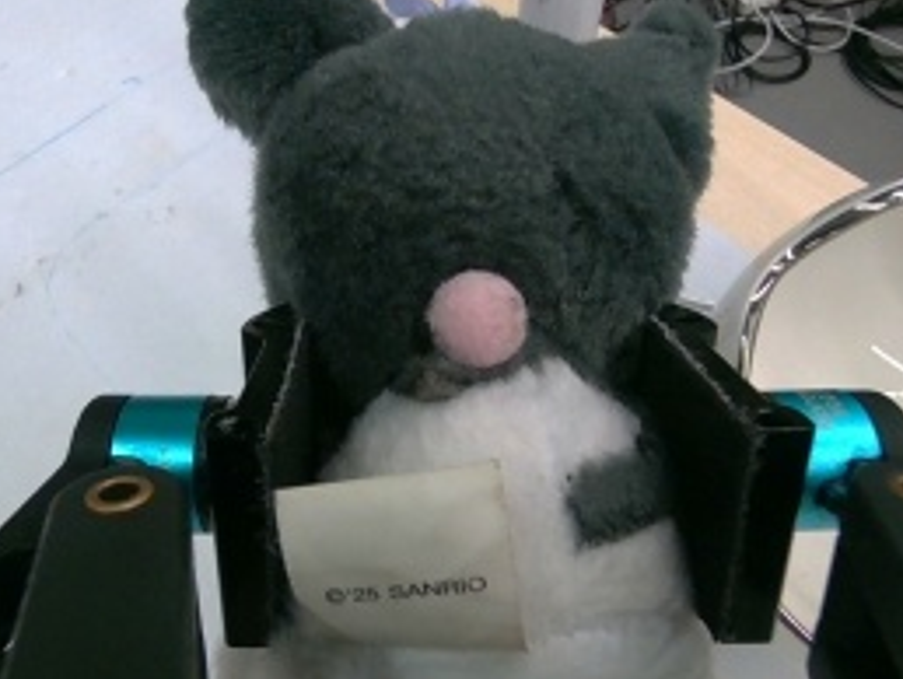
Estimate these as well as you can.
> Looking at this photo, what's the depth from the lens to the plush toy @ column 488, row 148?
7.9 centimeters
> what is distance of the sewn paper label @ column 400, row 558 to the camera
6.9 centimeters
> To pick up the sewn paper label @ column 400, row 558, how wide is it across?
2.0 centimeters
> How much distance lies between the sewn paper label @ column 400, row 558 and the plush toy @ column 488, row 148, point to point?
4.2 centimeters
